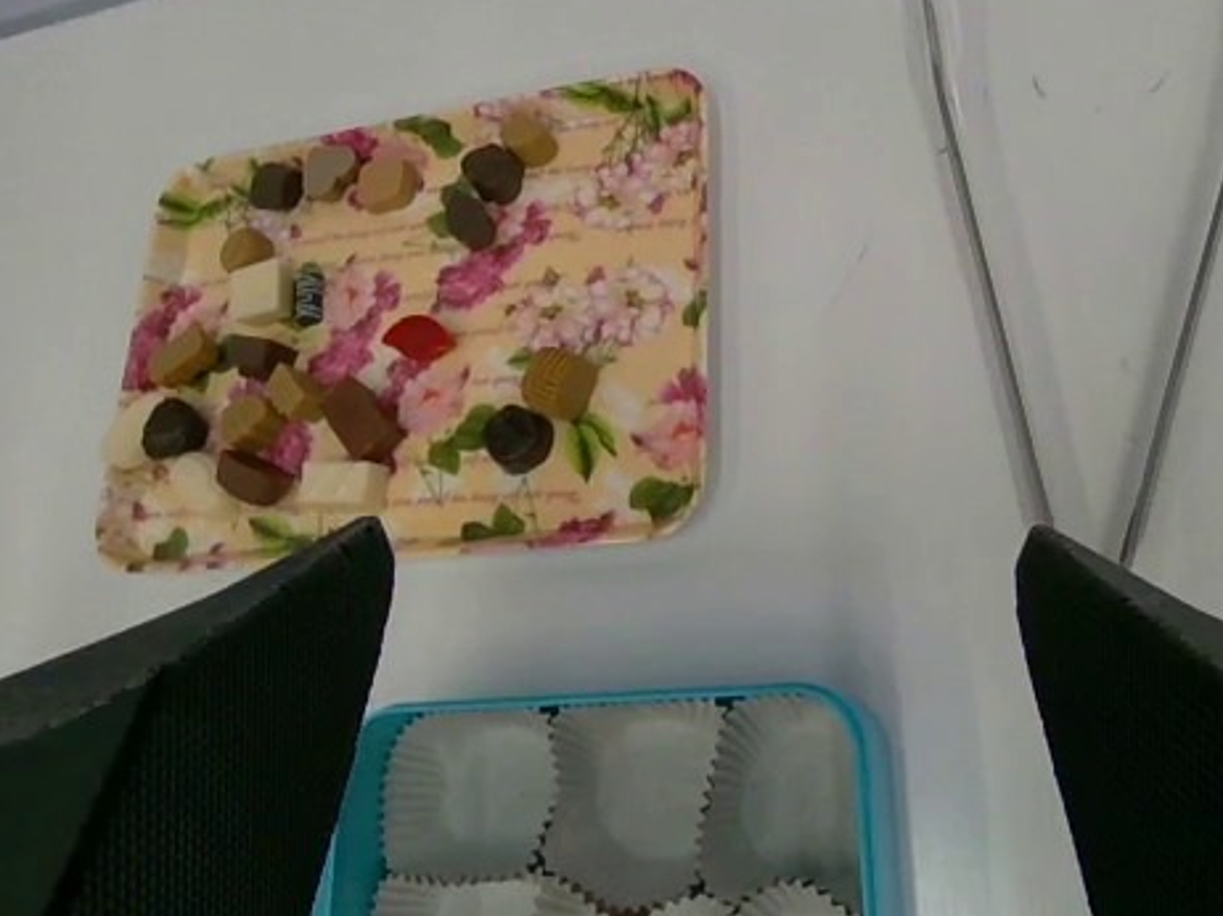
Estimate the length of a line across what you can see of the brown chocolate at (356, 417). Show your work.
Real size ≈ 4.0 cm
Endpoints: (332, 387), (388, 458)
Size in pixels = sqrt((388 - 332)^2 + (458 - 387)^2) = 90 px
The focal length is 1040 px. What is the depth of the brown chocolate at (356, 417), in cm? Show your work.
Depth = focal length * real size / size in pixels = 1040 * 4.0 / 90 = 46.2 cm
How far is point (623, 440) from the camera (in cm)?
42.2
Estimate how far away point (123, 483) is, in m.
0.48
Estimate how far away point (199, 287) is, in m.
0.51
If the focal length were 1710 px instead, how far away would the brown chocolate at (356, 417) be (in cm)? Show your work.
Depth = focal length * real size / size in pixels = 1710 * 4.0 / 90 = 76.0 cm
